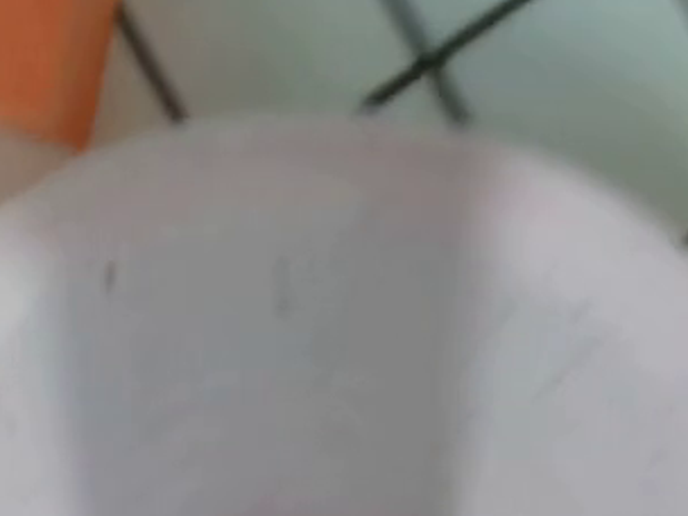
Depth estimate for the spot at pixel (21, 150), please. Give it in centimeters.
Roughly 30.3 centimeters.

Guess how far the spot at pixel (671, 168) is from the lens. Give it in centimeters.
30.1 centimeters, roughly.

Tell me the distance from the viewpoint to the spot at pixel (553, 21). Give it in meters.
It's 0.301 meters away.

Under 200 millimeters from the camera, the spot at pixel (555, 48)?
nope

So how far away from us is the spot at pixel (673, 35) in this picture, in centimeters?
30.0 centimeters, roughly.

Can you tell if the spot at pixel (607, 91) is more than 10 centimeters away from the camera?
yep

